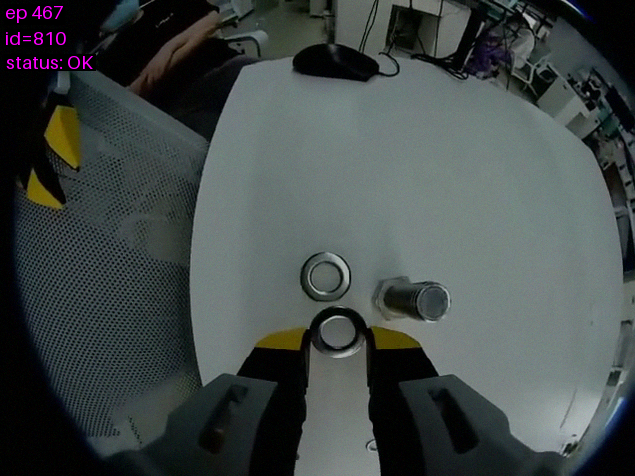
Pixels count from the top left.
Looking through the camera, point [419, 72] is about 22.1 cm away.
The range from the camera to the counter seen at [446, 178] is 17.2 cm.
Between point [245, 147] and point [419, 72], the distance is 27.1 cm.
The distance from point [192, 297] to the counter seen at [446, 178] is 25.2 cm.
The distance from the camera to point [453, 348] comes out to 13.5 cm.
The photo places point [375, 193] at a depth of 16.7 cm.
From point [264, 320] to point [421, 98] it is 29.3 cm.
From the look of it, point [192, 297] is 14.5 cm from the camera.
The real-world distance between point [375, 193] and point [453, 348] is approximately 14.7 cm.
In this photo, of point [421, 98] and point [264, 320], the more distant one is point [421, 98].
